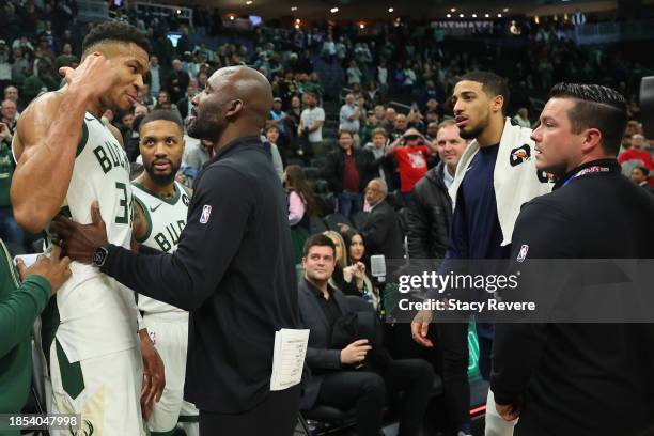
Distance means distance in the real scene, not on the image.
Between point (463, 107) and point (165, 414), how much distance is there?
85.4 inches

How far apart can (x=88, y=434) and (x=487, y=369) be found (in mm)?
2139

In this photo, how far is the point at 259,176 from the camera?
2.81 m

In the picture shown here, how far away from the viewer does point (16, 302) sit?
99.3 inches

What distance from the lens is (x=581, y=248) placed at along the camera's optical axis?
2.66 metres

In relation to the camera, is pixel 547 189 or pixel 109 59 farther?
pixel 547 189

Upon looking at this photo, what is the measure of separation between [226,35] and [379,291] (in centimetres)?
1814

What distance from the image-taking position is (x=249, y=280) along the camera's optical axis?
2.76 meters

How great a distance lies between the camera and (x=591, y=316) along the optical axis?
8.86 feet

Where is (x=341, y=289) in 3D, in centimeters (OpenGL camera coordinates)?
(12, -57, -645)

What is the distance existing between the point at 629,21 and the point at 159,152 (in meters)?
30.1

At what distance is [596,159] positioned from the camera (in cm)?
285

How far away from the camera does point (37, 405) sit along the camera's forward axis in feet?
11.2

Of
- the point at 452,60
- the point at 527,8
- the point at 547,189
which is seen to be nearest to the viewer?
the point at 547,189

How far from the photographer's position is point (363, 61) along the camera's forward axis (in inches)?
957

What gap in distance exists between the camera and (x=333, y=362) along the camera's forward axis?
514 centimetres

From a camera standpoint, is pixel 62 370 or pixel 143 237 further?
pixel 143 237

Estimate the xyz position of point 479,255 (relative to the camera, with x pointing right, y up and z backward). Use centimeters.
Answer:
(78, -19, -413)

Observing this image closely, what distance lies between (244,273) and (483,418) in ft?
11.8

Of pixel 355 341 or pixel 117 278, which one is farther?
pixel 355 341

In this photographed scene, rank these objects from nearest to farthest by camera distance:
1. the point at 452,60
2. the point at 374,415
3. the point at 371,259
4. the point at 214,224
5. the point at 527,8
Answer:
the point at 214,224
the point at 374,415
the point at 371,259
the point at 452,60
the point at 527,8

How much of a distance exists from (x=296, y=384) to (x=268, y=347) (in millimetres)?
201

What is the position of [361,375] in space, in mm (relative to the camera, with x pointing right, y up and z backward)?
(223, -1013, -5172)
